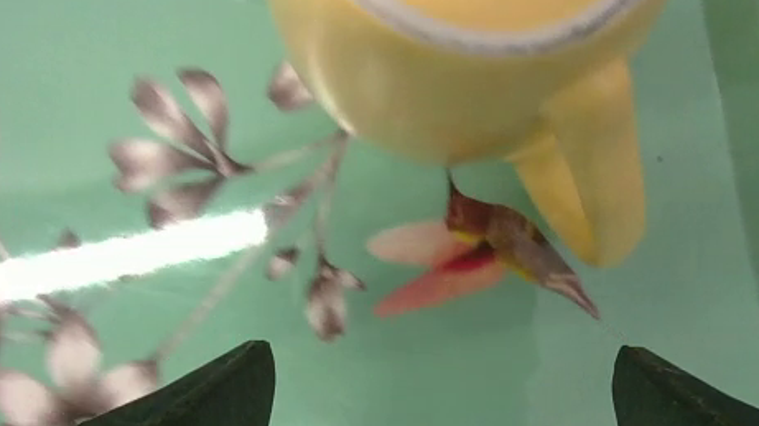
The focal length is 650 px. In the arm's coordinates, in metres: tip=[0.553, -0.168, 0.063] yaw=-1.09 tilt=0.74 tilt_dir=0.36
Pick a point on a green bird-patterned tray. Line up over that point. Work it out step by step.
Green bird-patterned tray: at (150, 203)
Spot straight below the gripper: (427, 321)
Offset right in the image ≈ -0.079 m
Offset up in the image ≈ 0.035 m
Image right, in the arm's axes = (cos(yaw), sin(yaw)) = (cos(-1.09), sin(-1.09)) = (0.462, -0.887)
Image up, in the arm's axes = (-sin(yaw), cos(yaw)) = (0.887, 0.462)
Move = offset right * image right + offset up * image up = -0.079 * (0.462, -0.887) + 0.035 * (0.887, 0.462) = (-0.005, 0.086) m
Target = tip + move = (0.553, -0.168) + (-0.005, 0.086) = (0.548, -0.082) m
Length of the move = sqrt((-0.005)^2 + 0.086^2) = 0.086 m
Lined up already (within 0.02 m)? 0.086 >= 0.02, so no
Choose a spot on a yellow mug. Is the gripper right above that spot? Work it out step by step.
Yellow mug: at (461, 22)
Spot straight below the gripper: (427, 321)
Offset right in the image ≈ -0.004 m
Offset up in the image ≈ 0.061 m
Image right, in the arm's axes = (cos(yaw), sin(yaw)) = (cos(-1.09), sin(-1.09)) = (0.462, -0.887)
Image up, in the arm's axes = (-sin(yaw), cos(yaw)) = (0.887, 0.462)
Move = offset right * image right + offset up * image up = -0.004 * (0.462, -0.887) + 0.061 * (0.887, 0.462) = (0.052, 0.032) m
Target = tip + move = (0.553, -0.168) + (0.052, 0.032) = (0.605, -0.136) m
Length of the move = sqrt(0.052^2 + 0.032^2) = 0.061 m
Lined up (within 0.02 m)? 0.061 >= 0.02, so no
